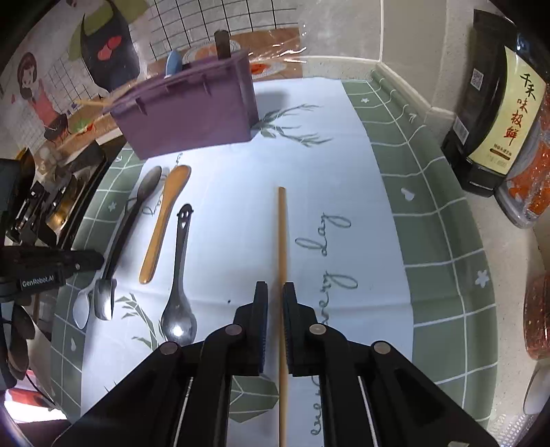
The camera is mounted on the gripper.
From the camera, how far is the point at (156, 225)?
about 0.19 meters
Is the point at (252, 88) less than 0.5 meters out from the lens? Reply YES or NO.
YES
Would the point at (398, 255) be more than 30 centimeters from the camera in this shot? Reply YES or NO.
NO
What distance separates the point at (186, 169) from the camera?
about 0.23 meters
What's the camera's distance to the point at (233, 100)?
about 0.18 meters
